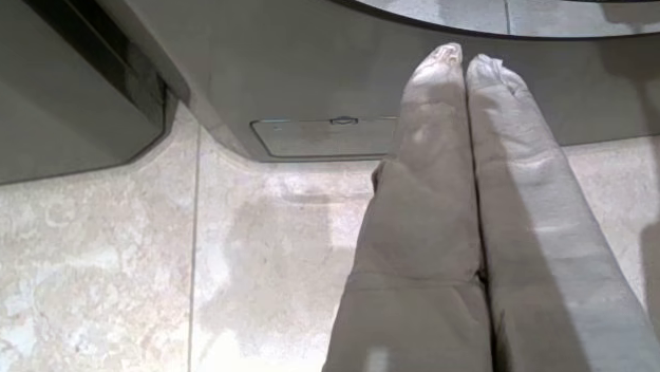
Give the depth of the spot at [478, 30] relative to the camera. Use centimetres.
39.9 centimetres.

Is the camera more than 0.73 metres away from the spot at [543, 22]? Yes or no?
No.

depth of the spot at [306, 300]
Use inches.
27.8 inches.

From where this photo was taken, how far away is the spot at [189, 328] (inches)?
28.0 inches.

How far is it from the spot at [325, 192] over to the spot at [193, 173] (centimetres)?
14.1 centimetres.

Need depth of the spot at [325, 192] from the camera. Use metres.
0.730 metres.

